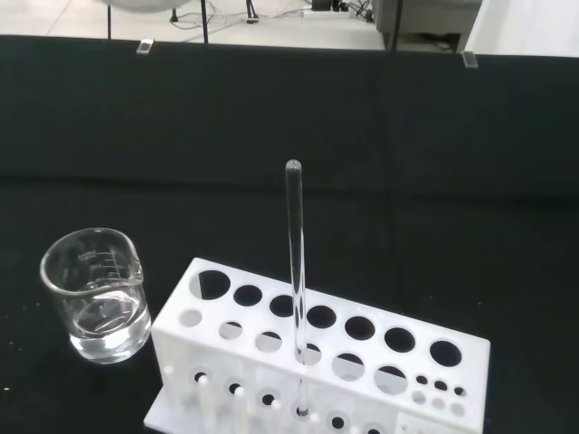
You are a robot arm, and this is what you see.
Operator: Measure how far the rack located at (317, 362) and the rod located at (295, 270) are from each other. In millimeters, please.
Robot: 84 millimeters
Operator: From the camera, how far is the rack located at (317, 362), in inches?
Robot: 14.6 inches
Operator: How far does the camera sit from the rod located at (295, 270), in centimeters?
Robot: 32.1 centimeters
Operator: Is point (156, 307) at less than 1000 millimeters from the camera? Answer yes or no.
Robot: yes
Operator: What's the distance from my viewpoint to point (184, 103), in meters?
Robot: 0.742 meters
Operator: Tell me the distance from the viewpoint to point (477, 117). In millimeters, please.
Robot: 741 millimeters
